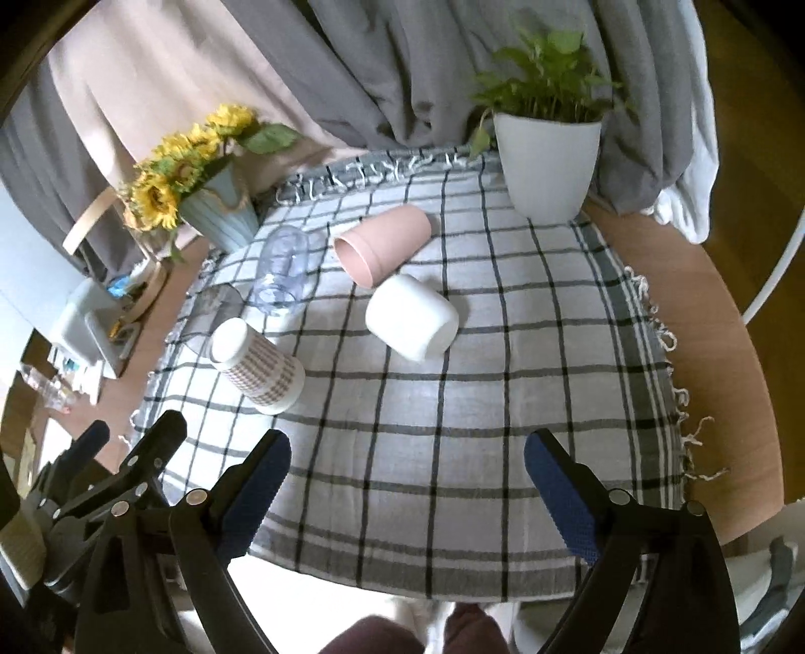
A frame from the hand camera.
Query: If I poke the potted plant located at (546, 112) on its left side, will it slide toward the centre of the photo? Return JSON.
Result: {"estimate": "no"}
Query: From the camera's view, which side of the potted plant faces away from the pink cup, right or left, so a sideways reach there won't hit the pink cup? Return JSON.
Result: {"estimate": "right"}
